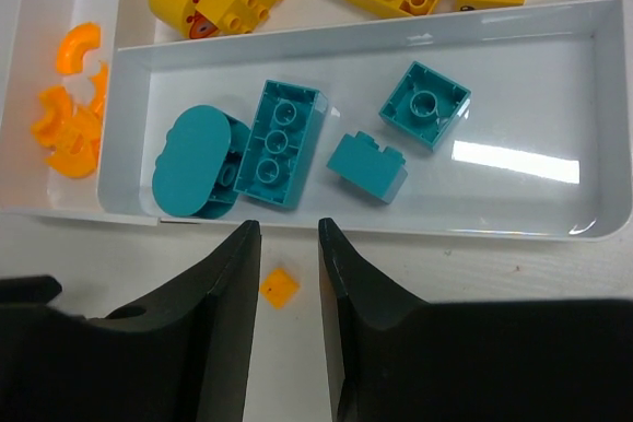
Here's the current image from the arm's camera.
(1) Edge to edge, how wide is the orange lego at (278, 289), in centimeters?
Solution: 1.8 cm.
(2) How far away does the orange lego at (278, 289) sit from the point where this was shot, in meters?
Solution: 0.236 m.
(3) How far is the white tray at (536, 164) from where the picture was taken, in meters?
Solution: 0.208 m.
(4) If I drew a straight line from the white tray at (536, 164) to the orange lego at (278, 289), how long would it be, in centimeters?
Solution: 14.6 cm.
